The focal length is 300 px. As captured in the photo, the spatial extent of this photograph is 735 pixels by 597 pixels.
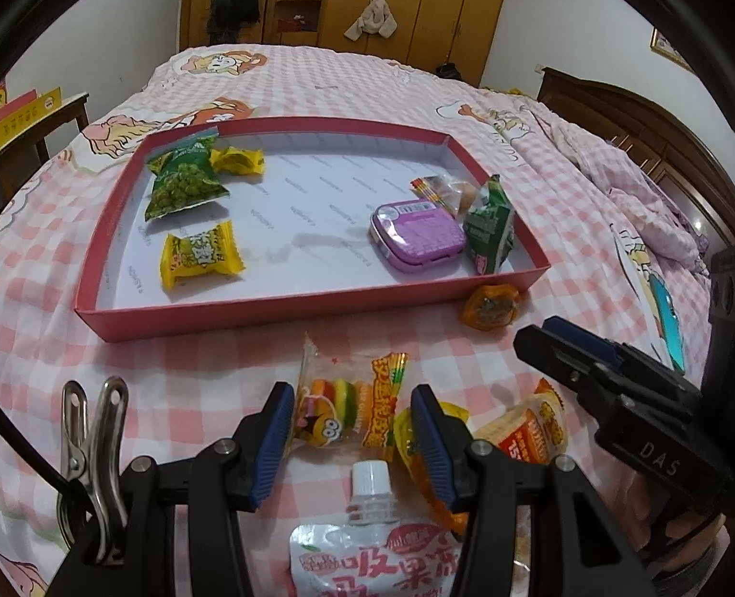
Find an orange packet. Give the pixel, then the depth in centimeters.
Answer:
(489, 305), 15.7 centimeters

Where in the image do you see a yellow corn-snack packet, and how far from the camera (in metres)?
[530, 427], 0.115 metres

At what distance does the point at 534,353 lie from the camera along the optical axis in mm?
126

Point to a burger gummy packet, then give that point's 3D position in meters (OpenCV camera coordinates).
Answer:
(350, 409), at (-0.006, 0.043, 0.109)

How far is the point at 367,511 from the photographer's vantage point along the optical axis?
9.1 centimetres

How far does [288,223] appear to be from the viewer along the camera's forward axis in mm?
175

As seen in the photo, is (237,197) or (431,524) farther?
(237,197)

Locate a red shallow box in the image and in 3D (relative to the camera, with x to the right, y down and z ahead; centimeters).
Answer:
[248, 310], at (-5.0, 0.5, 11.5)

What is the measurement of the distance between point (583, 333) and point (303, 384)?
0.16 meters

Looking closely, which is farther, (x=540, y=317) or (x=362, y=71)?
(x=362, y=71)

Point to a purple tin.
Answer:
(418, 234)

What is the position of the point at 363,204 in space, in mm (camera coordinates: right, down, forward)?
(-2, -67, 202)

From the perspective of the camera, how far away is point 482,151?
367 millimetres

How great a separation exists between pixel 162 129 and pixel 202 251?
1.076 feet

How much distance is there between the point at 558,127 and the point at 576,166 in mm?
308

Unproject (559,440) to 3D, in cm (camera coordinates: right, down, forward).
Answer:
(10.3, 7.2, 11.6)

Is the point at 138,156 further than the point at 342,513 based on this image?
Yes

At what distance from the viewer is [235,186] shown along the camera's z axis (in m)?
0.19

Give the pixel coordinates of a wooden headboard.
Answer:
(650, 126)

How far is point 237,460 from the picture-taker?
6.8 cm

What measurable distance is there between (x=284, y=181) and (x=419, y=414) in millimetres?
180

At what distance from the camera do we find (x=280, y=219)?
176 mm

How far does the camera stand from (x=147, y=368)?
0.354 ft
